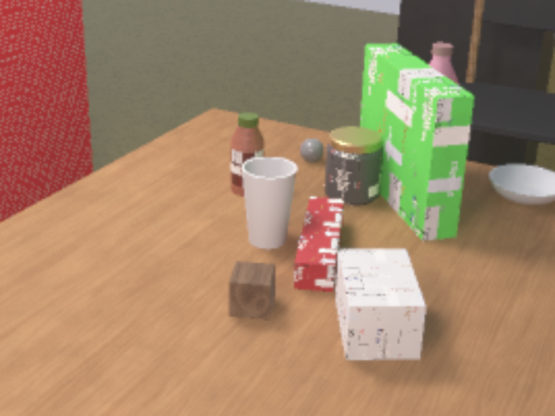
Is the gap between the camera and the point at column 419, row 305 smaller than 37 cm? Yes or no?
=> No
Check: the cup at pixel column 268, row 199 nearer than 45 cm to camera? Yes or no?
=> No
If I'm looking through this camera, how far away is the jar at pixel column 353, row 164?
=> 120.1 cm
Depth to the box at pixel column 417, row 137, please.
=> 112.3 cm
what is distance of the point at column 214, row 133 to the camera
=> 148.3 cm
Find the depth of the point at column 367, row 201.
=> 123.3 cm
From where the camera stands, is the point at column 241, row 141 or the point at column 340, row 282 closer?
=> The point at column 340, row 282
